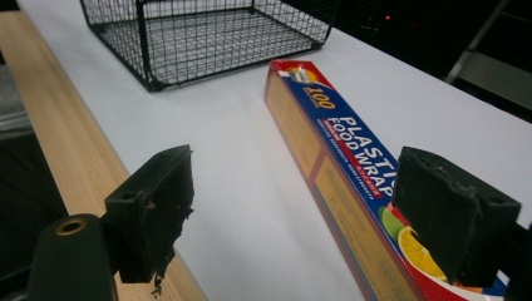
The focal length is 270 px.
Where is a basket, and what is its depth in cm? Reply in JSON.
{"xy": [223, 45], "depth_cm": 41.3}
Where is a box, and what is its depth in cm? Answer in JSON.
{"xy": [346, 162], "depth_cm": 20.0}
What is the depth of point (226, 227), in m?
0.206
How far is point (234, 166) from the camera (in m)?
0.252
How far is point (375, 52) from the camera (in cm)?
51.9
